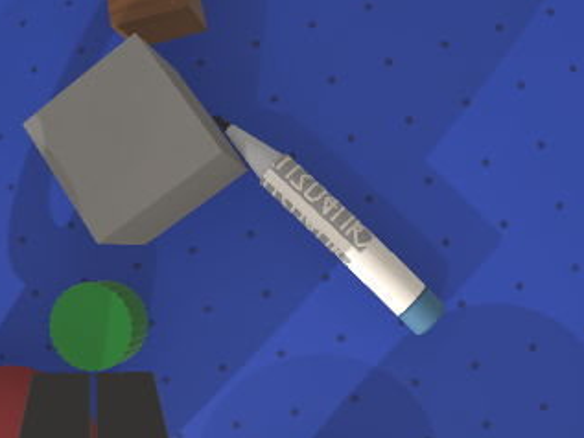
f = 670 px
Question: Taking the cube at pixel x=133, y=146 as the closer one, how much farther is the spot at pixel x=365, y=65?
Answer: Something like 0.040 m.

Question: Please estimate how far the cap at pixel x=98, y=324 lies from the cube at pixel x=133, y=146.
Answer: 0.067 m or so.

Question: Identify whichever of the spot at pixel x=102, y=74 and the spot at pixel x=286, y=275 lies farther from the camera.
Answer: That's the spot at pixel x=286, y=275.

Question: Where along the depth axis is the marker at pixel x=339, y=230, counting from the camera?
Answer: 0.217 m.

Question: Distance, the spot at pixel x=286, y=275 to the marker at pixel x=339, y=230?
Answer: Around 0.027 m.

